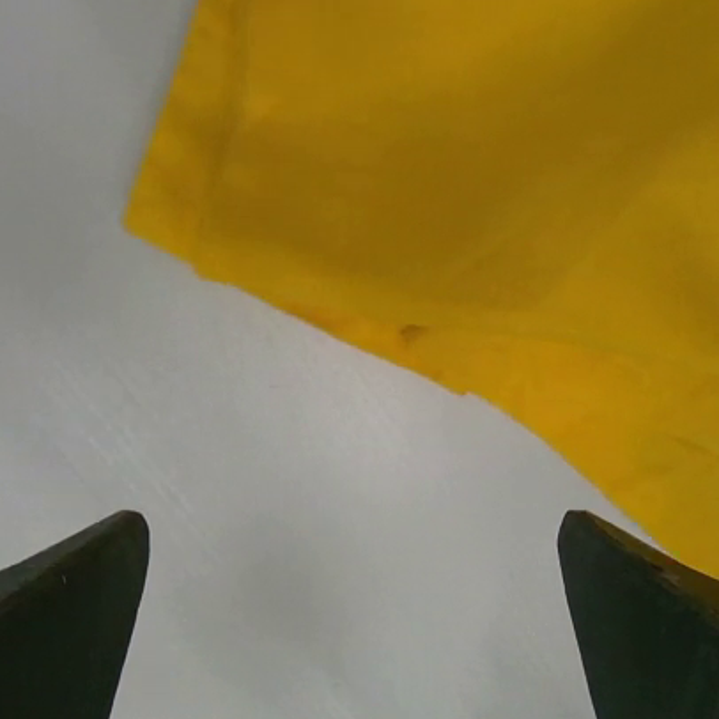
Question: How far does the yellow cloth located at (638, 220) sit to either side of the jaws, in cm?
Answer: right by 8.0

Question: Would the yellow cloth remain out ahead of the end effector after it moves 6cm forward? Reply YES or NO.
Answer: YES

